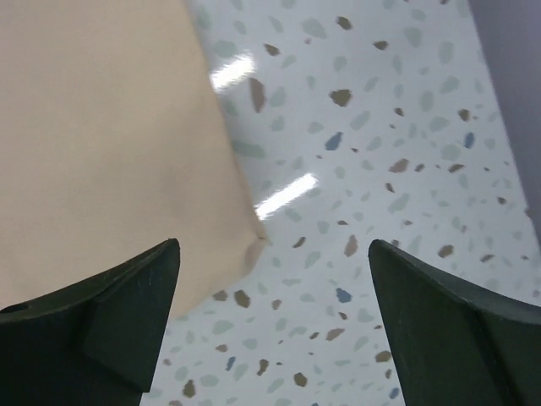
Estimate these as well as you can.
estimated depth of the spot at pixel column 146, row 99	25.0 centimetres
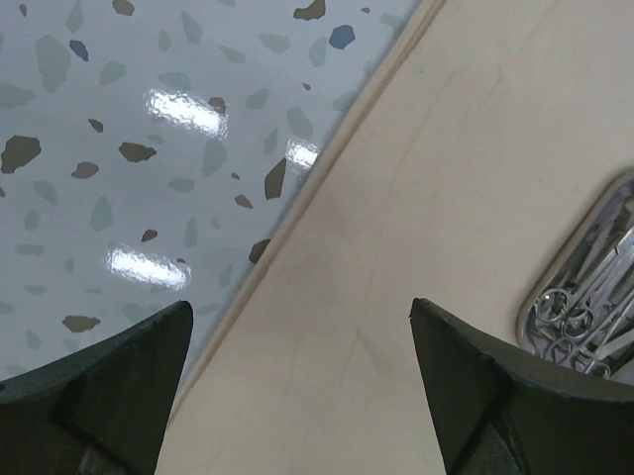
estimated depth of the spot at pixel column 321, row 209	24.1 centimetres
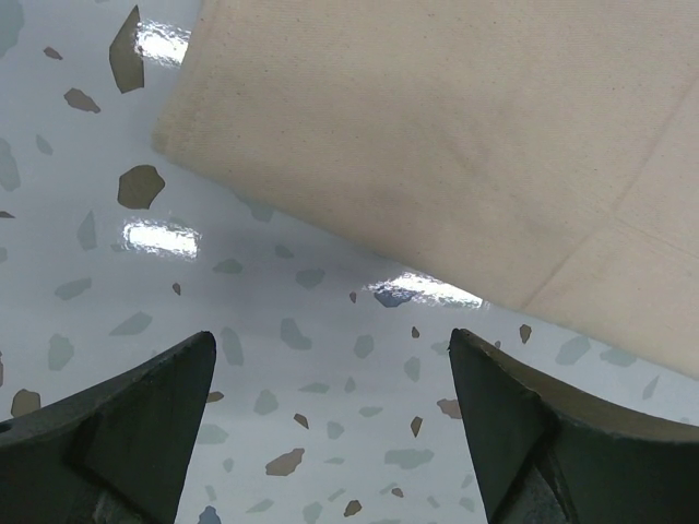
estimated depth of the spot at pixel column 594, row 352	21.2 centimetres
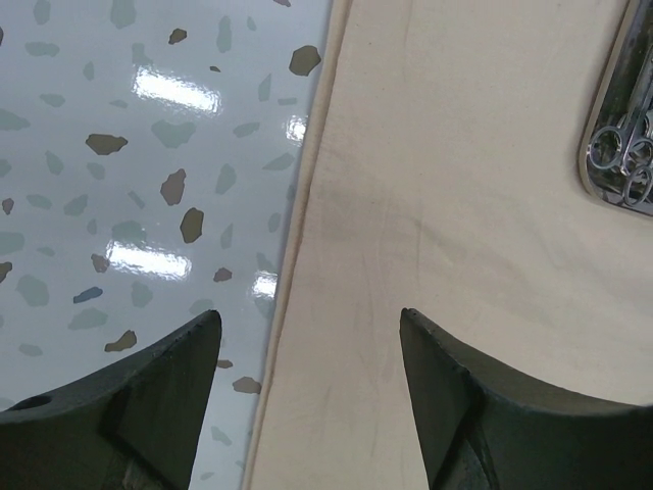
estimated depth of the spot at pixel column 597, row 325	31.1 centimetres
